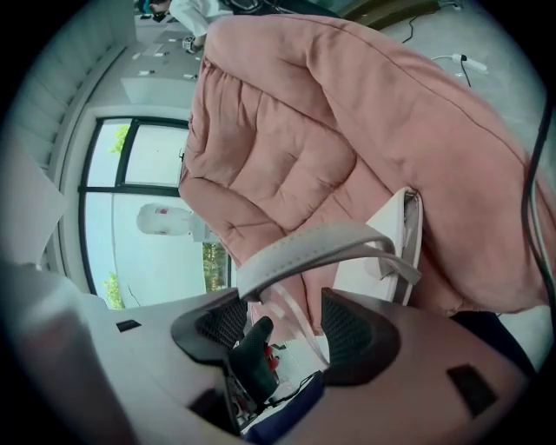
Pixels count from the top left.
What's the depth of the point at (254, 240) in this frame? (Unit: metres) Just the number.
0.463
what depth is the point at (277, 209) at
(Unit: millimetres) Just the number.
476
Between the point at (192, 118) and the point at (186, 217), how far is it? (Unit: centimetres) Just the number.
96.1
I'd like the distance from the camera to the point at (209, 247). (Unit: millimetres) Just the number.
1729
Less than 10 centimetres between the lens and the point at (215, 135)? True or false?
false
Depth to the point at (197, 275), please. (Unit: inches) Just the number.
64.6
